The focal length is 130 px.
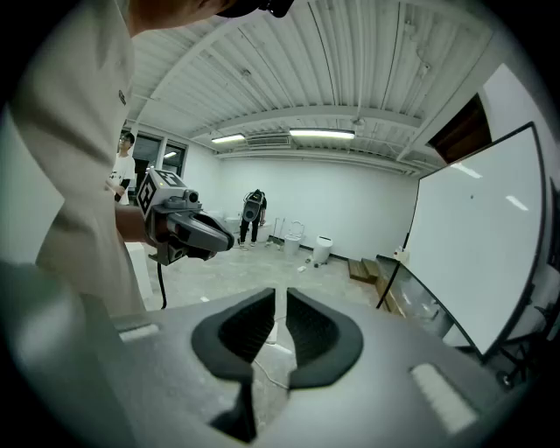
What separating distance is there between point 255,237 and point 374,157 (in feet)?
11.136

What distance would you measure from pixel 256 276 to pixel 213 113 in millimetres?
3523

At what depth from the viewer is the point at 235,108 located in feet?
6.922

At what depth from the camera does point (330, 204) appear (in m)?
3.351

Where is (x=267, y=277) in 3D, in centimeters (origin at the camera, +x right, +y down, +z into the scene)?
(-21.3, 83.5, 200.7)

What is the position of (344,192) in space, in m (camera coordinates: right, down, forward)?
(1.646, -0.861, 3.177)

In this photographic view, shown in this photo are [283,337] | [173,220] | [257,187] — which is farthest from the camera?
[257,187]

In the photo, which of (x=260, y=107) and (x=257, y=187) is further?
(x=257, y=187)

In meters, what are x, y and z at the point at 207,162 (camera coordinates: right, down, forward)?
(-2.686, -2.323, 4.244)

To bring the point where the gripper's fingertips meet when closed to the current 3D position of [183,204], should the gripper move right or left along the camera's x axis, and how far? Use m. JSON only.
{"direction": "left", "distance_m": 0.151}

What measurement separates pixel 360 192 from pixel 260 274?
3.032 m

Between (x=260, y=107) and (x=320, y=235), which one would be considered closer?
(x=260, y=107)

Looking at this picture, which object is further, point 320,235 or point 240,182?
point 240,182

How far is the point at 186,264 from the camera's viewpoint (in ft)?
5.911

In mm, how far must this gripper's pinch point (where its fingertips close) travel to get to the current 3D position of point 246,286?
1818

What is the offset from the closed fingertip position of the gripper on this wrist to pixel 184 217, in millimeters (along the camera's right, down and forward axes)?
(-131, -64, 58)

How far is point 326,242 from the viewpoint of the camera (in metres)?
2.965

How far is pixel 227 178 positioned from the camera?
4.730 m

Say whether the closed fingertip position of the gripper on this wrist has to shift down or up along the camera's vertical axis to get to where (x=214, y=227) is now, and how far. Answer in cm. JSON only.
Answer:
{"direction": "up", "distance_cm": 4.9}

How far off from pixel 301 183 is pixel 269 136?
1.525 metres

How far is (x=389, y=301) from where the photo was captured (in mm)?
1335

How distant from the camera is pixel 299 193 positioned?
12.011 ft

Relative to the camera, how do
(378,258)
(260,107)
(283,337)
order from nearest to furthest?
(283,337) → (260,107) → (378,258)

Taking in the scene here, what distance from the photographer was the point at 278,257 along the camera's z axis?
2.848 meters

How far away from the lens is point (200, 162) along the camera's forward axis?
4011 millimetres

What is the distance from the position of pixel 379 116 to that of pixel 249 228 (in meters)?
3.567

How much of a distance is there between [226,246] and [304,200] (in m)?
3.598
